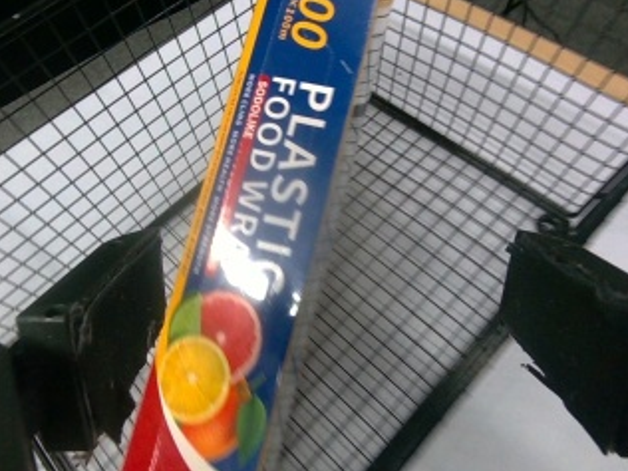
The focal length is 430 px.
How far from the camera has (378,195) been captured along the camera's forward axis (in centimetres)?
29.8

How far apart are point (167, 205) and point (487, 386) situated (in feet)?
0.759

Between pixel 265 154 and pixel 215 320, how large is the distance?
0.066 metres

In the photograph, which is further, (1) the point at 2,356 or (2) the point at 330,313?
(2) the point at 330,313

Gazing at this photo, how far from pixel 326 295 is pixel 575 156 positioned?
0.638ft

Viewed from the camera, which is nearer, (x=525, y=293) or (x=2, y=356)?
(x=2, y=356)

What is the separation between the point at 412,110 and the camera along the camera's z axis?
327 millimetres

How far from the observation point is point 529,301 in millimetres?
89

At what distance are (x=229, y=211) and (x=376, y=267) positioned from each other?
13.3 cm

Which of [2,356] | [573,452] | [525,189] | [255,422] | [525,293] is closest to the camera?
[2,356]

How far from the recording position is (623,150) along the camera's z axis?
11.76 inches

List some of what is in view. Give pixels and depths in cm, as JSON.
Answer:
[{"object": "box", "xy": [267, 243], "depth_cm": 16.2}]

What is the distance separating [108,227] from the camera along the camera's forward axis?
0.972 feet

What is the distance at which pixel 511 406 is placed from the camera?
0.773 ft

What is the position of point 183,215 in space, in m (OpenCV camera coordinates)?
(-0.091, -0.014, 0.295)

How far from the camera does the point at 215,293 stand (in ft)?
0.528

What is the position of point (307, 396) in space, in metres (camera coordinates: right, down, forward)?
(-0.004, 0.089, 0.239)

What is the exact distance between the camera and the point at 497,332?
0.822 feet
